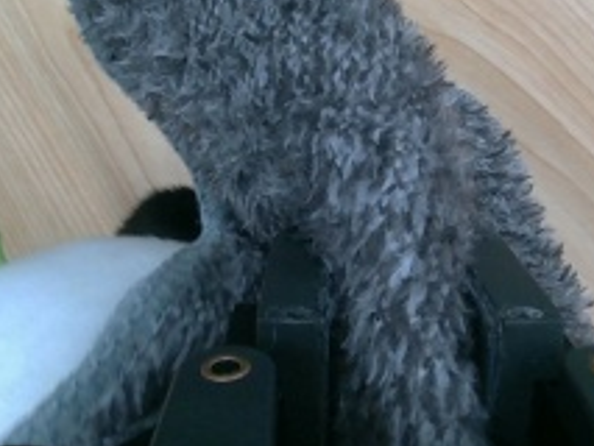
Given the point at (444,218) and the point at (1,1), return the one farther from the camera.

The point at (1,1)

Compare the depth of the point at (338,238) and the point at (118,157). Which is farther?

The point at (118,157)

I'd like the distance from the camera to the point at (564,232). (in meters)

0.211 meters

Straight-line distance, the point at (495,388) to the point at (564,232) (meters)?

0.156 meters

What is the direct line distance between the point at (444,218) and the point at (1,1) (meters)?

0.253 meters

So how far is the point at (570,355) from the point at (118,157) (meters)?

0.199 meters

